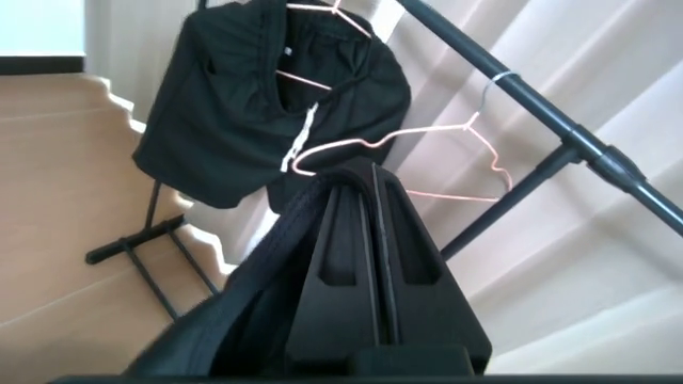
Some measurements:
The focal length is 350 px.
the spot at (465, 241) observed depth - 521 mm.
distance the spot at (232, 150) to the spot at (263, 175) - 91 mm.
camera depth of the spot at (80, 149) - 1417 mm.
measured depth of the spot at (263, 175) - 759 mm.
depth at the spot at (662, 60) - 469 mm.
